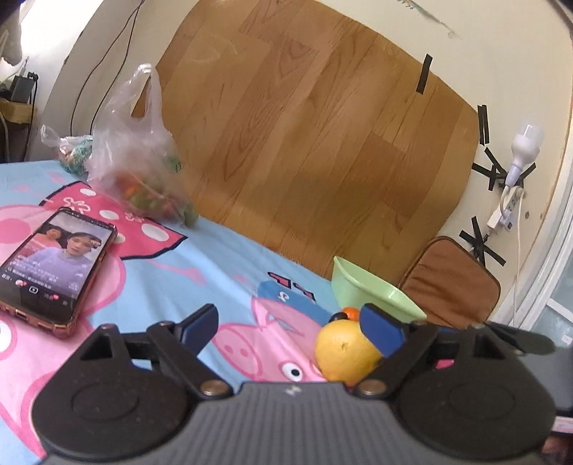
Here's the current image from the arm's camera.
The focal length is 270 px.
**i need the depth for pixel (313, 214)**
551 mm

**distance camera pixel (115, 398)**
46 mm

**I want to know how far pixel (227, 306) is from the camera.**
249 mm

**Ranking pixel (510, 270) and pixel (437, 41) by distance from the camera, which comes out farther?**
Pixel (510, 270)

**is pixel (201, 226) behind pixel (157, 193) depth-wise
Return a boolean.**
True

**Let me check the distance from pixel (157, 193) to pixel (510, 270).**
924 mm

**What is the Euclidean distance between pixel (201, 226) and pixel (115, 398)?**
393 mm

